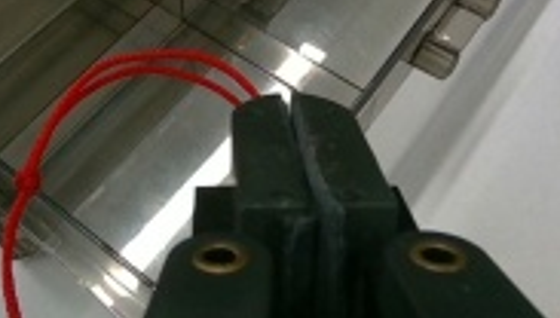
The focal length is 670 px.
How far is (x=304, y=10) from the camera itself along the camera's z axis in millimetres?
257

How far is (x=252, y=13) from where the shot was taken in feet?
0.793

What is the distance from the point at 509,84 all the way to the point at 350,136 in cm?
16.4

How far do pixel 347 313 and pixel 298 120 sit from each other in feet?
0.106

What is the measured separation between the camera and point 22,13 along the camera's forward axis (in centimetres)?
14.8

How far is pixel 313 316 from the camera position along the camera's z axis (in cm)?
8.5

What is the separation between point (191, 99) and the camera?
9.31 inches

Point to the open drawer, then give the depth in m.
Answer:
[227, 29], 0.237 m

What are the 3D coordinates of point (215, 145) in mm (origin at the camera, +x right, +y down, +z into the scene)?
(-22, -5, 228)

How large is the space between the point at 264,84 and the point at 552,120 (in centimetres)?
10.0

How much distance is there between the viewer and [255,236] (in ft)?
0.267

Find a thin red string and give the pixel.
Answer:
(29,178)

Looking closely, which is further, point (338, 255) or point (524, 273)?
point (524, 273)

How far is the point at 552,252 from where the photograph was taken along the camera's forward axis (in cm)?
21.2

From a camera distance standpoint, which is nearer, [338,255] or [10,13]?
[338,255]

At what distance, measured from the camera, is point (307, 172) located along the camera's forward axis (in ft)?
0.294

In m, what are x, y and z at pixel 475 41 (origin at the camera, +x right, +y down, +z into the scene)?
(0.073, -0.044, 0.251)

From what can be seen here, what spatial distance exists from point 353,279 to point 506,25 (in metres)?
0.199

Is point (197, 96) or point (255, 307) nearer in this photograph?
point (255, 307)
